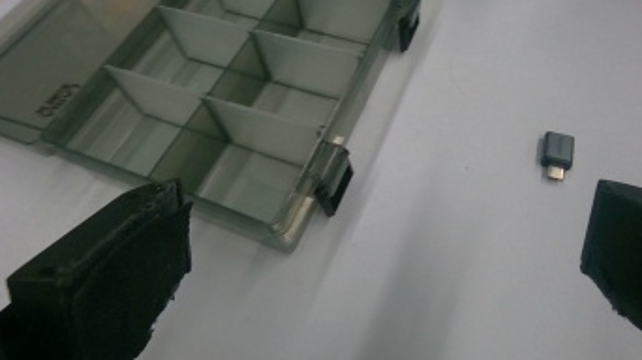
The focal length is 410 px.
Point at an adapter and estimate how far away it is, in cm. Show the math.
Pixel: (558, 150)
Edge pixels: (556, 134), (556, 180)
Size in the image = 180 - 134 = 46 px
Physical size ≈ 2.5 cm
Distance from the camera = focal length × physical size / size in the image = 410 × 2.5 / 46 = 22.3 cm
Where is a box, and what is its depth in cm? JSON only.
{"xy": [261, 130], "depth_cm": 20.4}
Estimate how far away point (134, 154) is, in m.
0.23
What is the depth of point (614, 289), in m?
0.08
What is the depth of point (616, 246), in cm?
8.1
